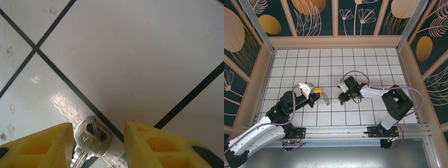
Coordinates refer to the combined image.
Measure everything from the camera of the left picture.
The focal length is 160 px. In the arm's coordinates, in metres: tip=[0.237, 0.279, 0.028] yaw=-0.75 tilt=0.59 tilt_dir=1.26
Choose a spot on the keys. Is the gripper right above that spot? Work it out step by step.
Keys: at (88, 141)
Where the gripper would land: (105, 123)
Gap right in the picture ≈ -0.011 m
Gap up in the picture ≈ -0.013 m
Picture right, in the arm's axes = (cos(yaw), sin(yaw)) = (cos(-0.75), sin(-0.75)) = (0.732, -0.682)
Picture up, in the arm's axes = (-sin(yaw), cos(yaw)) = (0.682, 0.732)
Move = gap right * picture right + gap up * picture up = -0.011 * (0.732, -0.682) + (-0.013) * (0.682, 0.732) = (-0.017, -0.002) m
New position = tip + move = (0.237, 0.279) + (-0.017, -0.002) = (0.220, 0.277) m
Distance to move = sqrt((-0.017)^2 + (-0.002)^2) = 0.017 m
Lined up (within 0.02 m)? 0.017 < 0.02, so yes
